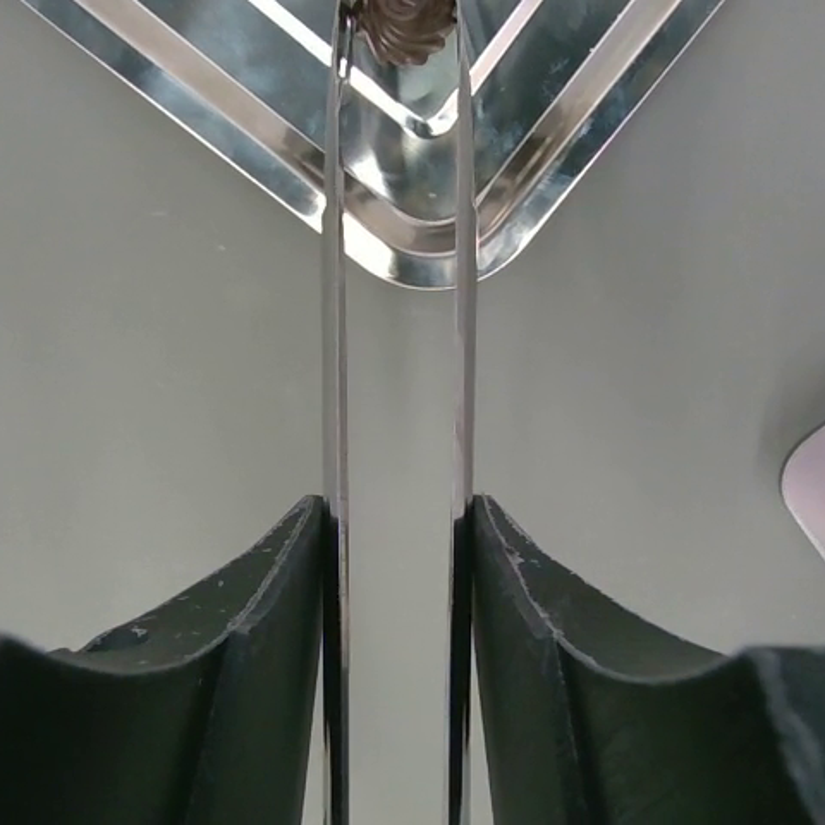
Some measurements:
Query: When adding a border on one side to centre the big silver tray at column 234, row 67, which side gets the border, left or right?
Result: left
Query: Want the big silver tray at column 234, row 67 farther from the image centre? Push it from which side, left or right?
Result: right
